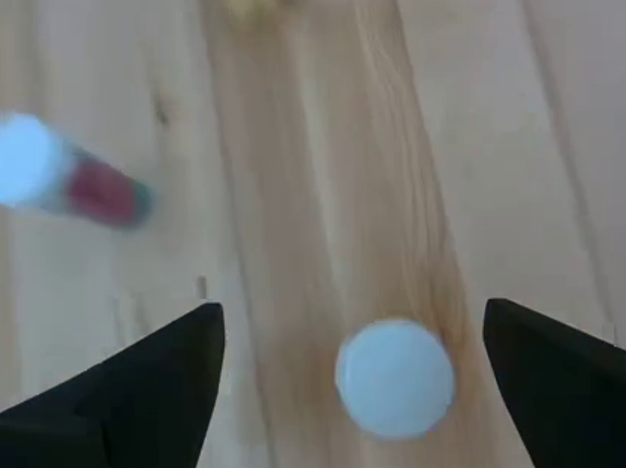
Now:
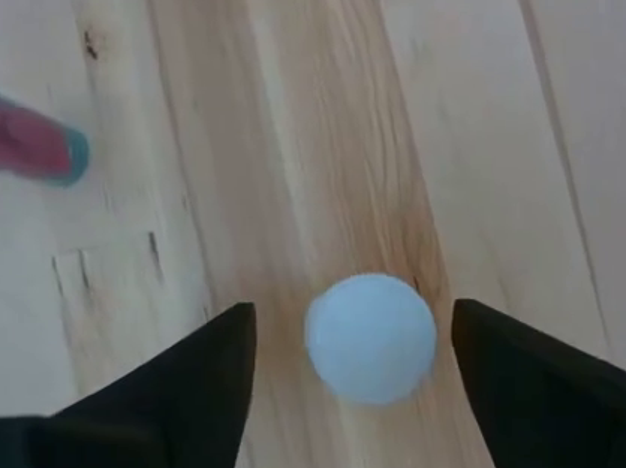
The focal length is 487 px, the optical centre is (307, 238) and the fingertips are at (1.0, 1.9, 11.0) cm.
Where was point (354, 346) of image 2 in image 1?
[380, 383]
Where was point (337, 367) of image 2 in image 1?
[364, 400]
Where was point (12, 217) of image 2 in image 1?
[81, 258]
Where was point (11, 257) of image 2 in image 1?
[77, 294]
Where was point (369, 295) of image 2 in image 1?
[393, 336]
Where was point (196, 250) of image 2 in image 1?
[242, 295]
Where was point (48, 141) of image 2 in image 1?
[120, 194]
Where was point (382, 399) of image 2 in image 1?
[404, 433]
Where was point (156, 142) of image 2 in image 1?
[212, 197]
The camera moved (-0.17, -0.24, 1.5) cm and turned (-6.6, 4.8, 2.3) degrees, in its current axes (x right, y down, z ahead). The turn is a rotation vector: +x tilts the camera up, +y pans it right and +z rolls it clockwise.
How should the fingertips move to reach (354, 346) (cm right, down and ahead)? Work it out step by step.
Match in image 1: (380, 383)
Lens distortion: small
With the camera's turn undone = (380, 383) rotated by (6.6, -4.8, -2.3) degrees = (342, 321)
Parallax in y = 321 - 346 = -25 px
Pixels from centre = 321 - 238 = 83 px
Depth = (focal length × move down - pixels from centre × move ahead) / parallax = (487 × (-0.24) - 83 × 1.5) / (-25) = (-116.88 - 124.5) / (-25) = -241.38 / (-25) = 9.7 cm
Right of the camera = (x - centre x) × depth / focal length = (354 - 307) × 9.7 / 487 = 0.9 cm
Down from the camera = (y - centre y) × depth / focal length = (346 - 238) × 9.7 / 487 = 2.2 cm
From the fingertips = (right, down, depth) - fingertips = (0.9, 2.2, 9.7) - (1.0, 1.9, 11.0) = (-0.1, 0.3, -1.3) cm
If I closed now, would that point be between the fingertips? yes
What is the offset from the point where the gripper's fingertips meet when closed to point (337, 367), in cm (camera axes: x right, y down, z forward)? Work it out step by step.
Match in image 1: (364, 400)
Lens distortion: small
With the camera's turn undone = (364, 400) rotated by (6.6, -4.8, -2.3) degrees = (327, 337)
Parallax in y = 337 - 367 = -30 px
Pixels from centre = 337 - 238 = 99 px
Depth = (focal length × move down - pixels from centre × move ahead) / parallax = (487 × (-0.24) - 99 × 1.5) / (-30) = (-116.88 - 148.5) / (-30) = -265.38 / (-30) = 8.8 cm
Right of the camera = (x - centre x) × depth / focal length = (337 - 307) × 8.8 / 487 = 0.5 cm
Down from the camera = (y - centre y) × depth / focal length = (367 - 238) × 8.8 / 487 = 2.3 cm
From the fingertips = (right, down, depth) - fingertips = (0.5, 2.3, 8.8) - (1.0, 1.9, 11.0) = (-0.5, 0.4, -2.2) cm
If I closed now, would that point be between the fingertips? yes
